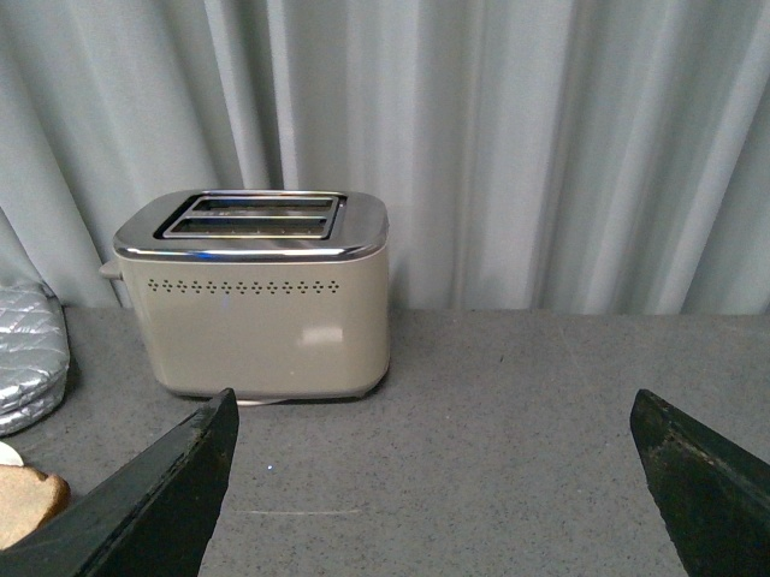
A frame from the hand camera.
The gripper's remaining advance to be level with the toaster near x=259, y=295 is 0.290 m.
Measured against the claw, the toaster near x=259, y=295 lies left.
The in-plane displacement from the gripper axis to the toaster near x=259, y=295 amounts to 0.120 m to the left and 0.142 m down.
